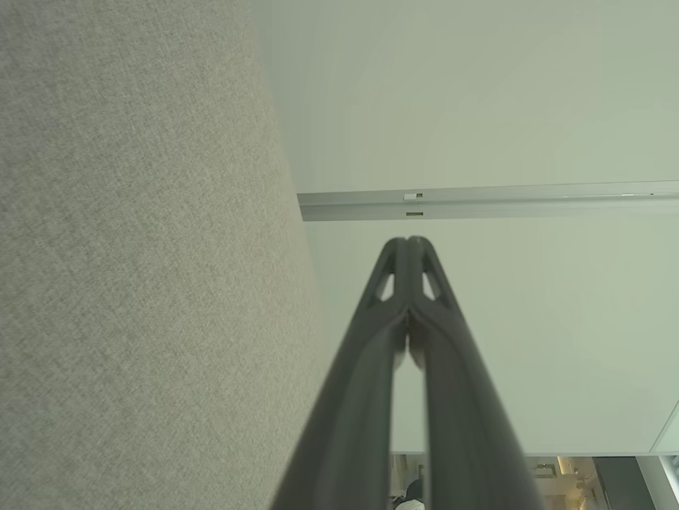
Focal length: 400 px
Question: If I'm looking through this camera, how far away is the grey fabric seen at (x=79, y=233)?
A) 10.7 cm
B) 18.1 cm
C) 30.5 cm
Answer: B

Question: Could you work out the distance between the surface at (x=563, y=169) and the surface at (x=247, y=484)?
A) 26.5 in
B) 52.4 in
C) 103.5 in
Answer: A

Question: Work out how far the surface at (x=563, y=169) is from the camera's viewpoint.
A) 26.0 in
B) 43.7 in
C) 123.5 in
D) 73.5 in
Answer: A

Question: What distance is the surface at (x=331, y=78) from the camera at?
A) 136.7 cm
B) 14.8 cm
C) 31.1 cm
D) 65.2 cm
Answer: D

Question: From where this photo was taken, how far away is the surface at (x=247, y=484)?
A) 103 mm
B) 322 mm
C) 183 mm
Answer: B

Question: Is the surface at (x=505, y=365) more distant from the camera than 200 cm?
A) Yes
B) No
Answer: B

